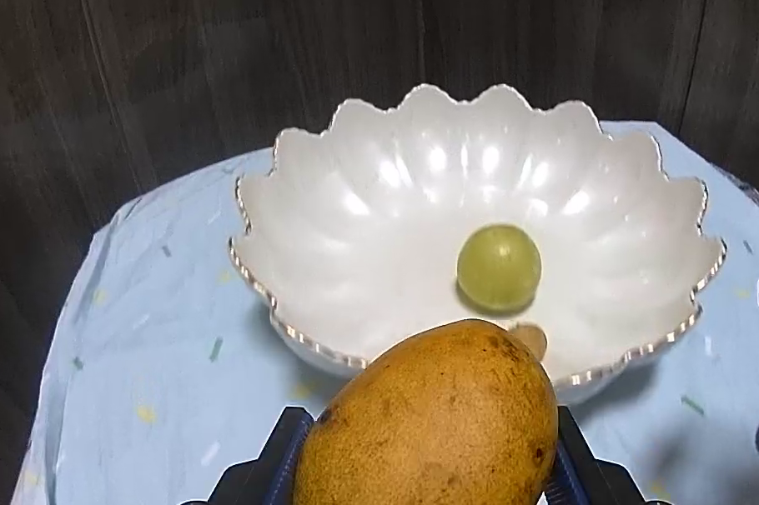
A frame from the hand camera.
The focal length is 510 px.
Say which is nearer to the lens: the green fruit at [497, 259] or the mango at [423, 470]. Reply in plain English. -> In this photo, of the green fruit at [497, 259] and the mango at [423, 470], the one closer to the camera is the mango.
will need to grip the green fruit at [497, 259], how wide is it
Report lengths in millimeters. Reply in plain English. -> The real width of the green fruit at [497, 259] is roughly 47 mm.
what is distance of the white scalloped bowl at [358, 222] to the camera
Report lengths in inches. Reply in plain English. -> The distance between the lens and the white scalloped bowl at [358, 222] is 13.9 in.
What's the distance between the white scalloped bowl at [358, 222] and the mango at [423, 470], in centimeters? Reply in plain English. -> The Euclidean distance from the white scalloped bowl at [358, 222] to the mango at [423, 470] measures 28.0 cm.
